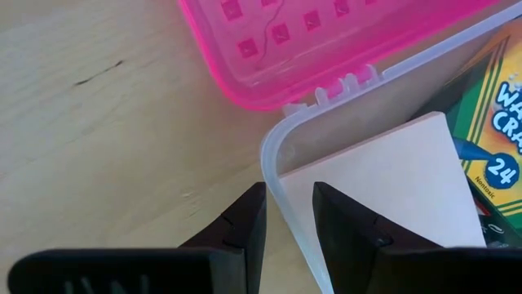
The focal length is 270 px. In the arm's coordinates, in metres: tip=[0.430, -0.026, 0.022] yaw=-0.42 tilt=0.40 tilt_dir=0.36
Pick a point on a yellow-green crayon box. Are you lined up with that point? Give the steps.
Yellow-green crayon box: at (489, 106)
Where the gripper would land: (281, 191)
Gap right in the picture: about 0.093 m
Gap up in the picture: about 0.037 m
Picture right, in the arm's axes = (cos(yaw), sin(yaw)) = (cos(-0.42), sin(-0.42)) = (0.913, -0.408)
Picture up, in the arm's axes = (-sin(yaw), cos(yaw)) = (0.408, 0.913)
Move = gap right * picture right + gap up * picture up = 0.093 * (0.913, -0.408) + 0.037 * (0.408, 0.913) = (0.100, -0.004) m
Goal = tip + move = (0.430, -0.026) + (0.100, -0.004) = (0.530, -0.030) m
Distance to move = sqrt(0.100^2 + (-0.004)^2) = 0.100 m
Lined up (within 0.02 m)? 0.100 >= 0.02, so no
